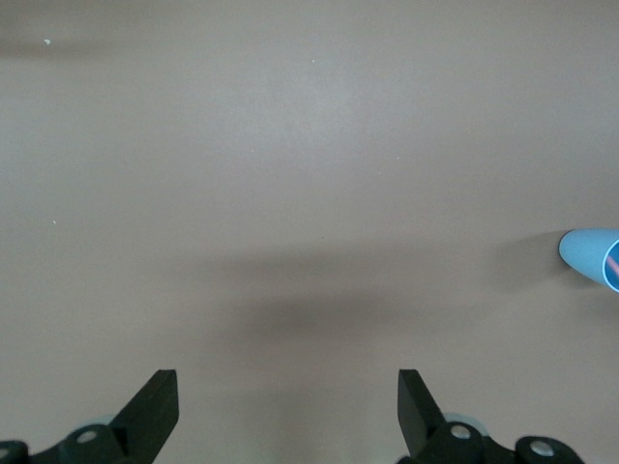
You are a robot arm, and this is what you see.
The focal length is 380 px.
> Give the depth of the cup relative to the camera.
~48.9 centimeters
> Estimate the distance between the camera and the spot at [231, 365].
~59.0 centimeters
